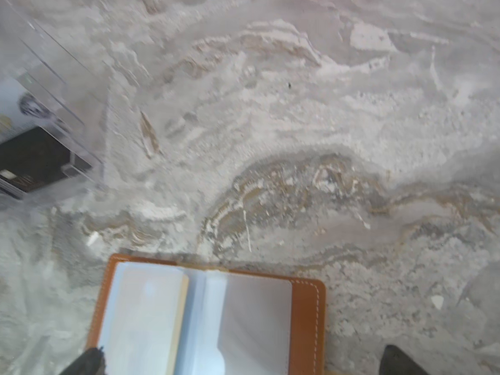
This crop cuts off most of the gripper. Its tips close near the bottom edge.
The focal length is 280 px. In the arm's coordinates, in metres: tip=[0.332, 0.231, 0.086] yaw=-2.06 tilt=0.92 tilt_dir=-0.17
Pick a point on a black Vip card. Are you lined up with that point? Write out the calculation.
Black Vip card: at (28, 160)
Where the gripper would land if lowered vertically: (282, 349)
Offset right in the picture: about -0.209 m
Offset up in the picture: about 0.137 m
Picture right, in the arm's axes = (cos(yaw), sin(yaw)) = (cos(-2.06), sin(-2.06)) = (-0.470, -0.883)
Picture up, in the arm's axes = (-sin(yaw), cos(yaw)) = (0.883, -0.470)
Move = offset right * picture right + offset up * picture up = -0.209 * (-0.470, -0.883) + 0.137 * (0.883, -0.470) = (0.219, 0.120) m
Target = tip + move = (0.332, 0.231) + (0.219, 0.120) = (0.551, 0.351) m
Length of the move = sqrt(0.219^2 + 0.120^2) = 0.250 m
Lined up (within 0.02 m)? 0.250 >= 0.02, so no
